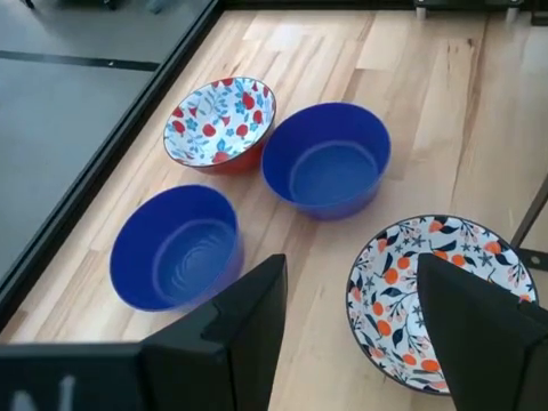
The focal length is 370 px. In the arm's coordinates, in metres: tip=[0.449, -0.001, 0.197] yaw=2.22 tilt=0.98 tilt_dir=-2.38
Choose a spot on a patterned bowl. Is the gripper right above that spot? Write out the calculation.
Patterned bowl: at (383, 301)
Going straight down, the gripper lands at: (381, 376)
Gap right in the picture ≈ 0.006 m
Gap up in the picture ≈ 0.059 m
Picture right, in the arm's axes = (cos(yaw), sin(yaw)) = (cos(2.22), sin(2.22)) = (-0.605, 0.797)
Picture up, in the arm's axes = (-sin(yaw), cos(yaw)) = (-0.797, -0.605)
Move = gap right · picture right + gap up · picture up = 0.006 · (-0.605, 0.797) + 0.059 · (-0.797, -0.605) = (-0.051, -0.031) m
New position = tip + move = (0.449, -0.001) + (-0.051, -0.031) = (0.398, -0.032) m
Distance to move = √((-0.051)² + (-0.031)²) = 0.060 m
Lined up (within 0.02 m)? 0.060 ≥ 0.02, so no
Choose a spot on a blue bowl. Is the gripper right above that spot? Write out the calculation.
Blue bowl: at (327, 147)
Going straight down, the gripper lands at: (381, 376)
Gap right in the picture ≈ -0.036 m
Gap up in the picture ≈ 0.233 m
Picture right, in the arm's axes = (cos(yaw), sin(yaw)) = (cos(2.22), sin(2.22)) = (-0.605, 0.797)
Picture up, in the arm's axes = (-sin(yaw), cos(yaw)) = (-0.797, -0.605)
Move = gap right · picture right + gap up · picture up = -0.036 · (-0.605, 0.797) + 0.233 · (-0.797, -0.605) = (-0.164, -0.170) m
New position = tip + move = (0.449, -0.001) + (-0.164, -0.170) = (0.285, -0.171) m
Distance to move = √((-0.164)² + (-0.170)²) = 0.236 m
Lined up (within 0.02 m)? 0.236 ≥ 0.02, so no
